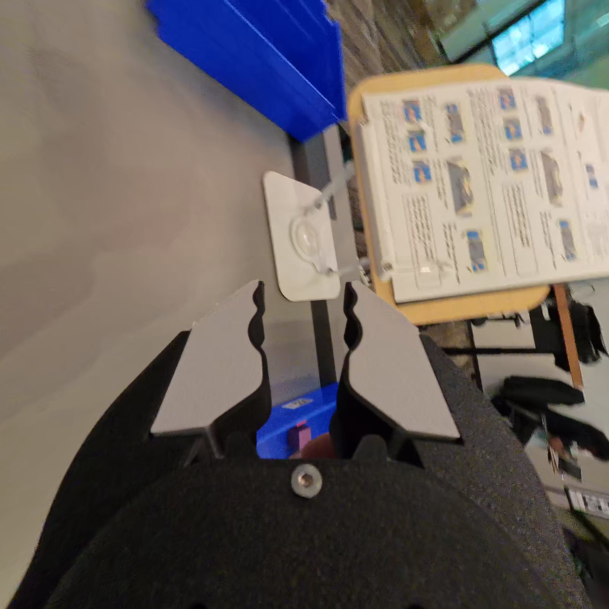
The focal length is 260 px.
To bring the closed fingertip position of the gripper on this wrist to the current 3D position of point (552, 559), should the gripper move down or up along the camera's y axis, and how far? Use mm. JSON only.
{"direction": "down", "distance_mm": 54}

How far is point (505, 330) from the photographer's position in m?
3.644

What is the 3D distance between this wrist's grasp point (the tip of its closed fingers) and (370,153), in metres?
0.280

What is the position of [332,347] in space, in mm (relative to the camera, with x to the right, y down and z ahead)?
(55, 85, 499)

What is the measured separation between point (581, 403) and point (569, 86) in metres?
3.904

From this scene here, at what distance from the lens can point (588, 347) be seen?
1.184m

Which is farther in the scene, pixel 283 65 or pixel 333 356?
pixel 333 356

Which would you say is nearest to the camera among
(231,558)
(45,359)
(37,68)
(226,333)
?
(231,558)

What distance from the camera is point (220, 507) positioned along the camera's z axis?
0.045 m

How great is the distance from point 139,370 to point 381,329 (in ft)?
0.897

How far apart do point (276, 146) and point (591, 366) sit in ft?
14.773

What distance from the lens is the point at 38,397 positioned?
0.705ft

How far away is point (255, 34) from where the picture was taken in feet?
1.061

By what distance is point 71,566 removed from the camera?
0.042m

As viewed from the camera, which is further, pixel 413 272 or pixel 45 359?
pixel 413 272

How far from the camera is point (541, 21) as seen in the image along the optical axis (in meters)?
3.786

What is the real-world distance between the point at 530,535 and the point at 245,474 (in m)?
0.053

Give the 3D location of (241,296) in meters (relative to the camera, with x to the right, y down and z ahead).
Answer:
(-0.027, -0.003, 0.111)

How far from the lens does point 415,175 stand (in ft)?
1.131

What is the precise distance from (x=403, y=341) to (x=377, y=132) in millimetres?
361

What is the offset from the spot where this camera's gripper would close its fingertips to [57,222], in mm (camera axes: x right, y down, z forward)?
(-231, -67, 96)

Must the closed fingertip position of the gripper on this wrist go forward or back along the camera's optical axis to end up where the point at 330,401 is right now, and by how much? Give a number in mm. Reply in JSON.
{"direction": "forward", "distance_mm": 192}

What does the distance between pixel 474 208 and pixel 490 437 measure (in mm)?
374

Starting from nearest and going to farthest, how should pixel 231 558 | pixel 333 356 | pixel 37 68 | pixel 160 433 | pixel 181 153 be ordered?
pixel 231 558, pixel 160 433, pixel 37 68, pixel 181 153, pixel 333 356

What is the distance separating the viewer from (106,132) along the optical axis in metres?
0.277

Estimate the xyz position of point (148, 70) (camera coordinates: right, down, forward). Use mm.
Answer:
(-195, -292, 319)

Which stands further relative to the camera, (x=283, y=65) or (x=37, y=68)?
(x=283, y=65)
